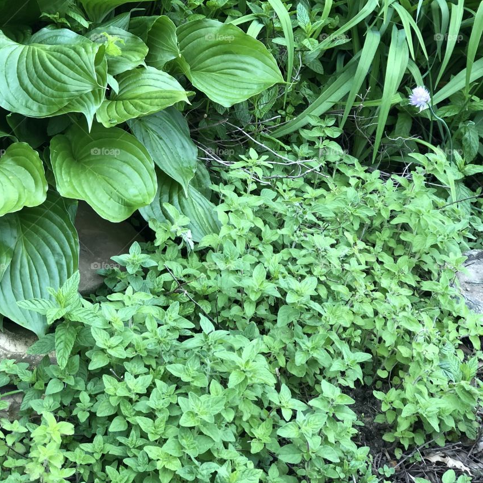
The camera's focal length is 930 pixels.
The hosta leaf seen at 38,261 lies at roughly 138 centimetres from the camera.
